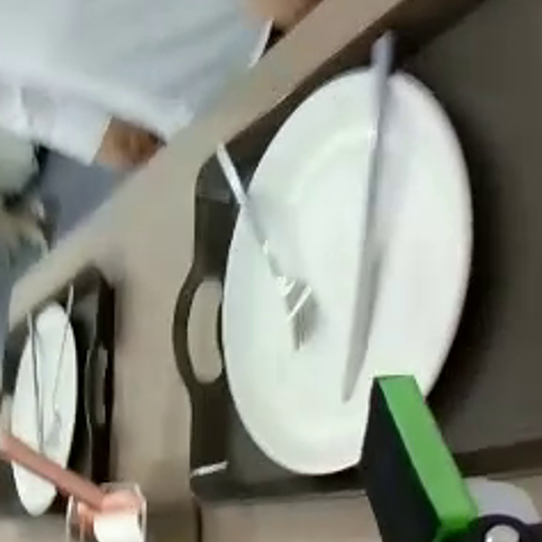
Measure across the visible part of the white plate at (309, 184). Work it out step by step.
True span ≈ 23.9 cm
Edge pixels: (318, 473), (372, 95)
Span in pixels = √((372 − 318)² + (473 − 95)²) = 382 px
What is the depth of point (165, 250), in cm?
81.7
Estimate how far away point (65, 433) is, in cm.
95.7
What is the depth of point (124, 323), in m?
0.875
